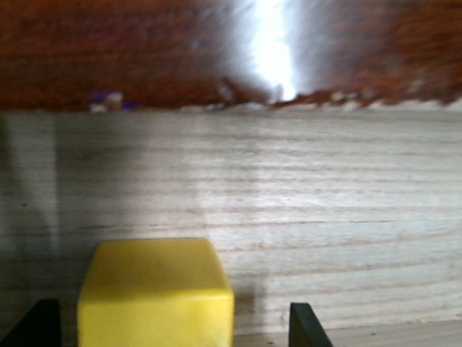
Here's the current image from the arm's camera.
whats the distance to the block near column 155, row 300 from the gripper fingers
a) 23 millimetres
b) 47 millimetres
b) 47 millimetres

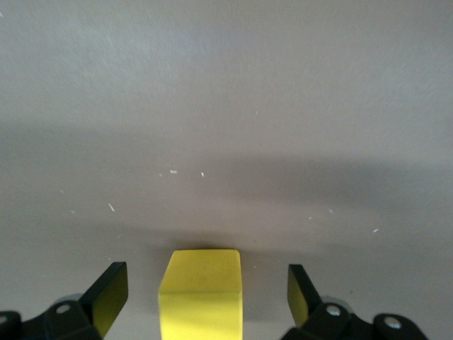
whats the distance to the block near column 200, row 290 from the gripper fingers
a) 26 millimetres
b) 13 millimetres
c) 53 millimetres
b) 13 millimetres

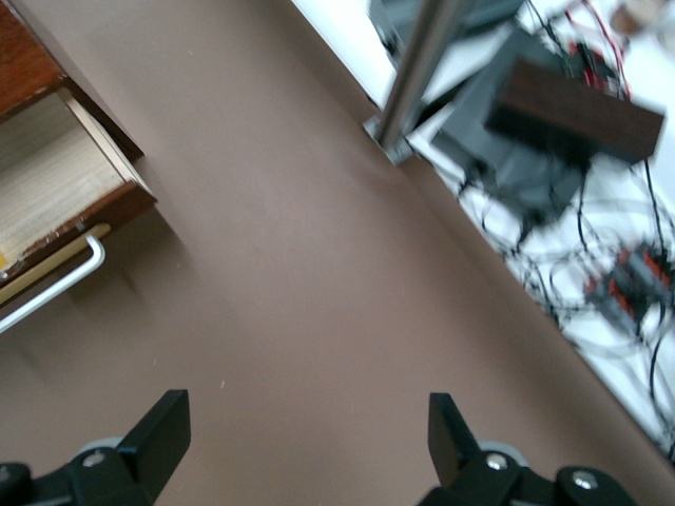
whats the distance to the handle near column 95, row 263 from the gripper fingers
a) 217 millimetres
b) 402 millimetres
b) 402 millimetres

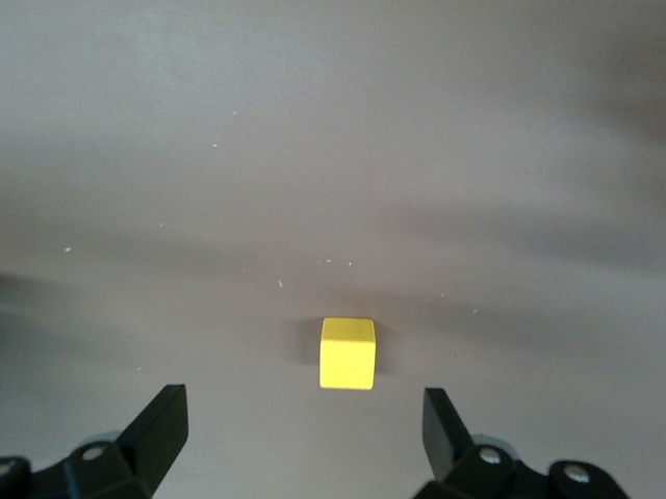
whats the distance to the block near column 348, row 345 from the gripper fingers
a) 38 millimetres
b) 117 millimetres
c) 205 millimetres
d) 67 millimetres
c) 205 millimetres

